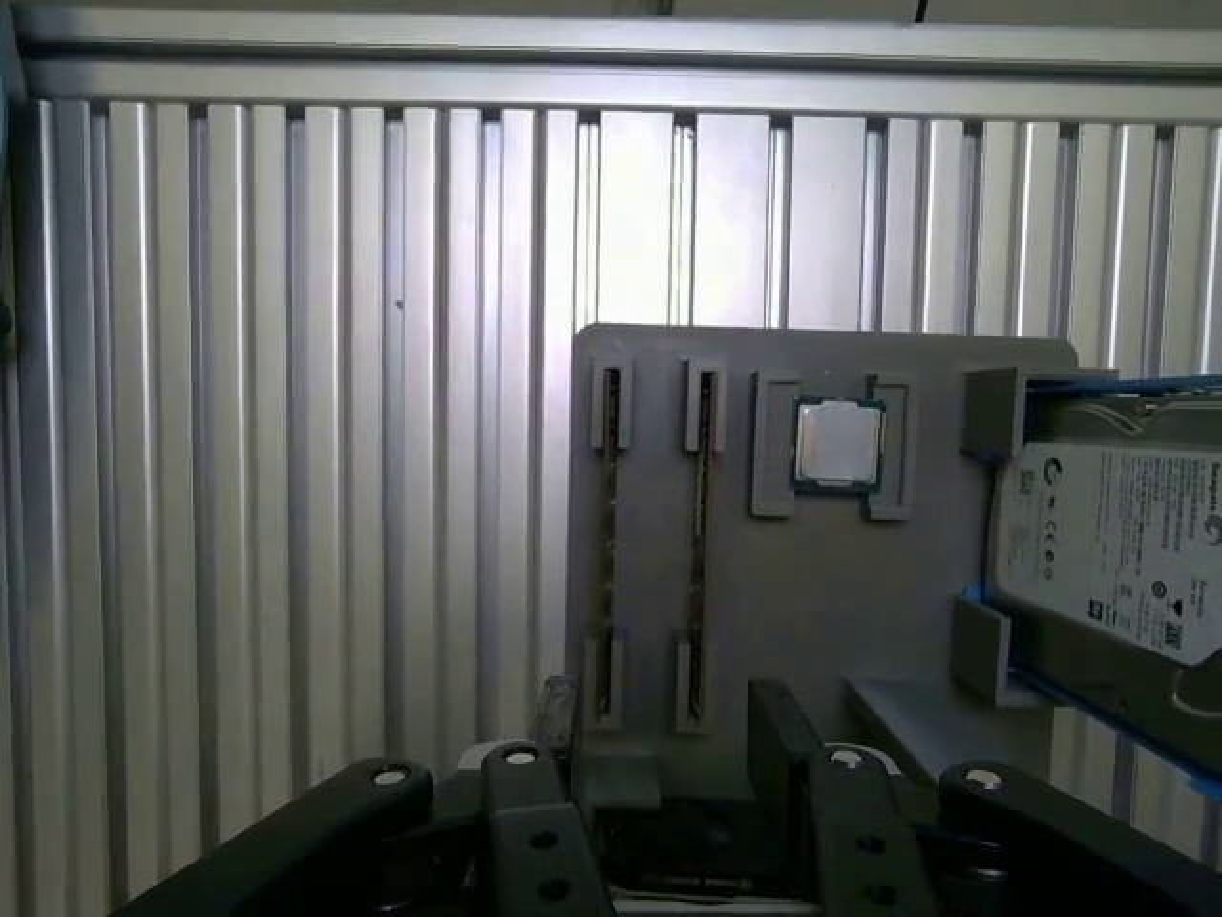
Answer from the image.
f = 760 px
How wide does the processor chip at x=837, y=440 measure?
Looks like 3.4 centimetres.
